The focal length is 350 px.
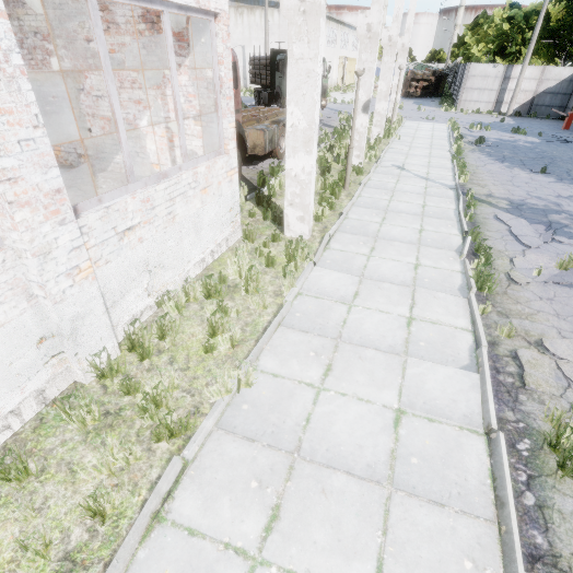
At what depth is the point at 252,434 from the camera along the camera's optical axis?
12.8 ft

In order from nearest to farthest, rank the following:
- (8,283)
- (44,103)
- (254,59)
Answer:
(8,283)
(44,103)
(254,59)

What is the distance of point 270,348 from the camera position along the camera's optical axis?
512cm

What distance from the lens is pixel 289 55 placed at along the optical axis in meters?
6.55

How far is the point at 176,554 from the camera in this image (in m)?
2.94

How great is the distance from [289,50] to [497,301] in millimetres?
5931

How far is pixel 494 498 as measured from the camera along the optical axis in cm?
334

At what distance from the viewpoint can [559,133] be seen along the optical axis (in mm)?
23049

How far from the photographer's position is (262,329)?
5478 millimetres

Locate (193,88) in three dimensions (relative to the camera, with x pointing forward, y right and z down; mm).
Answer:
(6714, -1729, -3696)

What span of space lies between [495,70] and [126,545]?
129 feet

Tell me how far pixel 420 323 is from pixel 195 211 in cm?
435

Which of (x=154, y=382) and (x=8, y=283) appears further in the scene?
(x=154, y=382)

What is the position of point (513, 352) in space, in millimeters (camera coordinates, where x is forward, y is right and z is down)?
(5115, 3412, 996)

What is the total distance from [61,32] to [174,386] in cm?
737

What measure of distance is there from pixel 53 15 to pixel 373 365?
8.73 meters

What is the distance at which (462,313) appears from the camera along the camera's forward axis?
19.4 ft

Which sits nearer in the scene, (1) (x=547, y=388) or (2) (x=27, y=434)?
(2) (x=27, y=434)

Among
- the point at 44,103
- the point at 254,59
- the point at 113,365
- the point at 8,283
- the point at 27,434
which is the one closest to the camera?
the point at 8,283

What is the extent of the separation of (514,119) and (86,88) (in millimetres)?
32627

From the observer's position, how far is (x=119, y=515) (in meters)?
3.20

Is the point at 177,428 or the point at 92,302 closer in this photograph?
the point at 177,428

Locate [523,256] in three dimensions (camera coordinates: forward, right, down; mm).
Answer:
(7807, 5389, -675)
